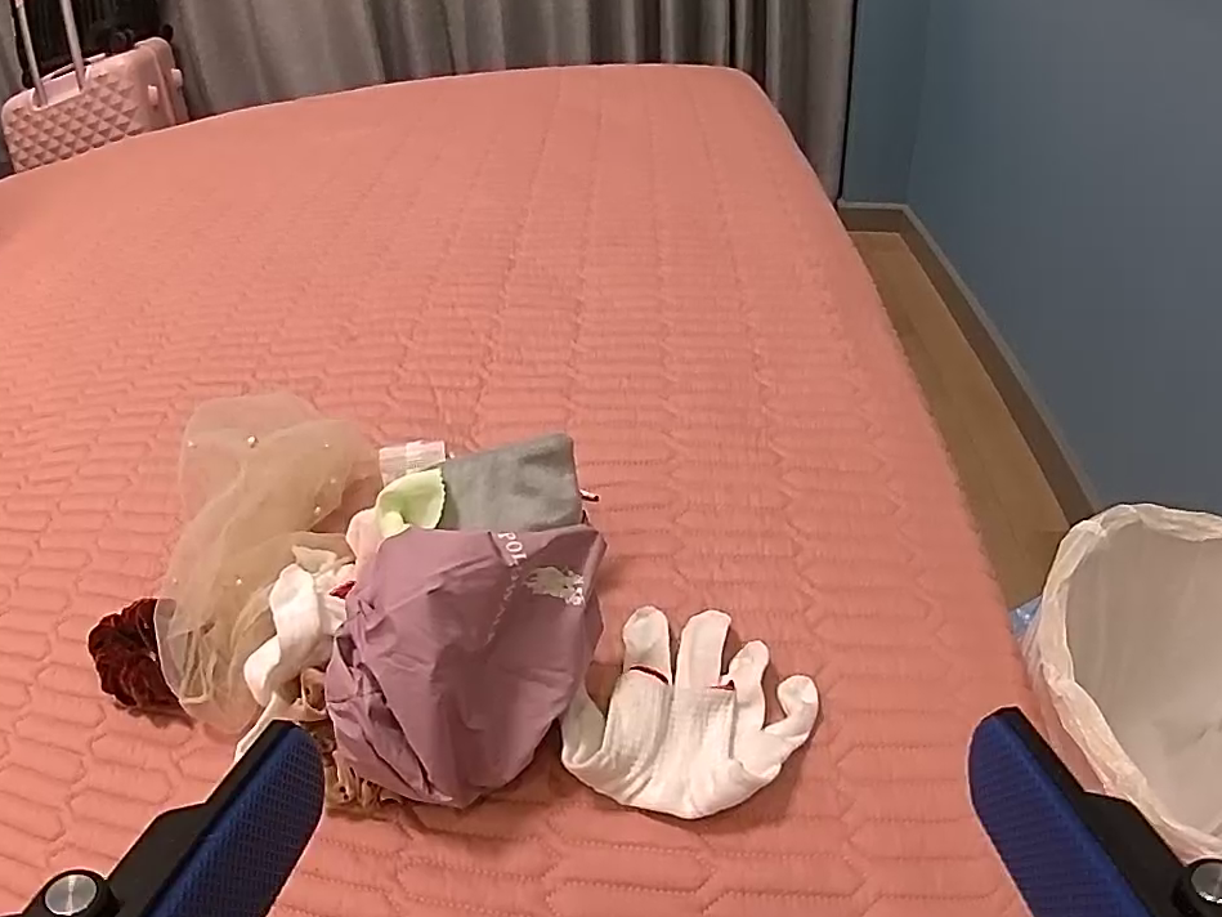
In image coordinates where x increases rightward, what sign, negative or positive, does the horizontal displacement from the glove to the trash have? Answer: negative
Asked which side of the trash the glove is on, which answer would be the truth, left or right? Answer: right
